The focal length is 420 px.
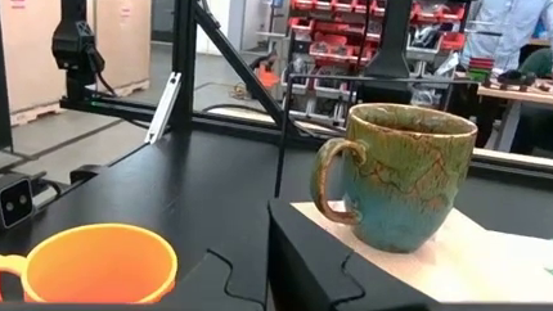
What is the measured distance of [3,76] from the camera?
232.3cm

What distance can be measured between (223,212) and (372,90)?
344 mm

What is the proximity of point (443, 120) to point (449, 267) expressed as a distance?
128mm

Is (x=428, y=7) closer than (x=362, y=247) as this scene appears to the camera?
No

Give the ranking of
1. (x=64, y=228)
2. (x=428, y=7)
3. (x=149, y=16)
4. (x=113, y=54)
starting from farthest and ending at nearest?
1. (x=149, y=16)
2. (x=113, y=54)
3. (x=428, y=7)
4. (x=64, y=228)

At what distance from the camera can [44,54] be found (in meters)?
2.911

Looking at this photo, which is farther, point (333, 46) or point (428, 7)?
point (333, 46)

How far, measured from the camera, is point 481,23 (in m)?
2.500

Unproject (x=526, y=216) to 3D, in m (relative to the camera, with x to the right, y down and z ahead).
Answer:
(0.329, 0.081, 0.601)

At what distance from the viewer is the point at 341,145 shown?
0.326 metres

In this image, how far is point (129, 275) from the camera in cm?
27.1

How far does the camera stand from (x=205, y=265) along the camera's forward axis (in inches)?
2.69

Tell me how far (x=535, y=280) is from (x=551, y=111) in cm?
240.6

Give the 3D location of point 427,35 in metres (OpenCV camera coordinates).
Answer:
(0.767, -0.622, 2.238)

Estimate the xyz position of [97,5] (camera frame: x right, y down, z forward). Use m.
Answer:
(-1.441, -1.206, 3.149)

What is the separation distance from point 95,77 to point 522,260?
30.39 inches

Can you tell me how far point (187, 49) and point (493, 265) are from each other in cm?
57.2

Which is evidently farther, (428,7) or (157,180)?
(428,7)

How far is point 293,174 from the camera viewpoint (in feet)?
2.114

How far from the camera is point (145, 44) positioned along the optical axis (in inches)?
151.12

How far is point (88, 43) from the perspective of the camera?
0.787m

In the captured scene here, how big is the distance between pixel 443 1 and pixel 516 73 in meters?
0.661

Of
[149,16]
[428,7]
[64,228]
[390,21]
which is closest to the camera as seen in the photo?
[64,228]
